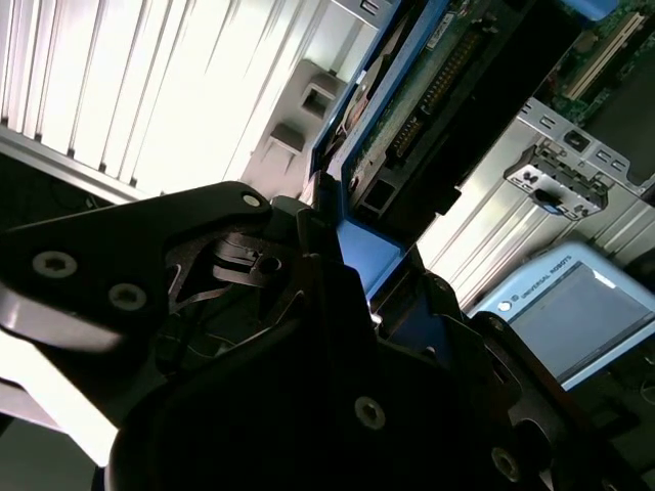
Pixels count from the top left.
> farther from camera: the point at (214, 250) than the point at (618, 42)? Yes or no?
no
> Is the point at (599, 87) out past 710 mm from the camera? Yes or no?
no
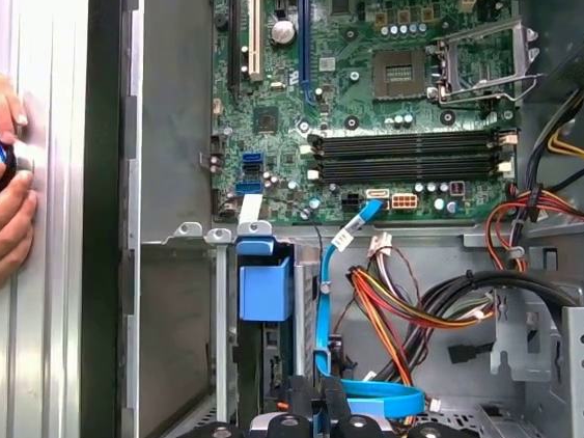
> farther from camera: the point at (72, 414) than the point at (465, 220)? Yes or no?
yes
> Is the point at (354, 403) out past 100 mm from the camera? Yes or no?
yes
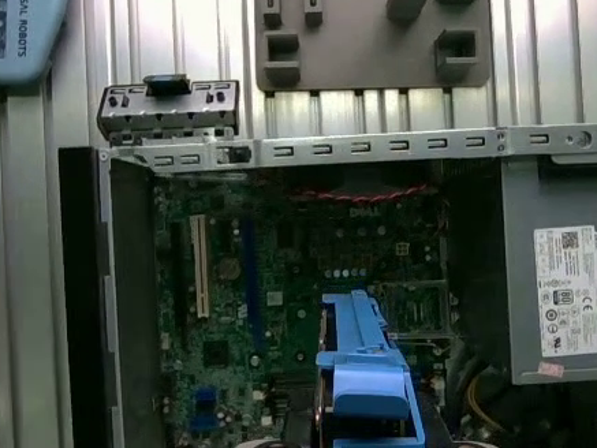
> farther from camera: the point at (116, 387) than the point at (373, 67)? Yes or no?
no
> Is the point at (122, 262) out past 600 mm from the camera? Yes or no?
no
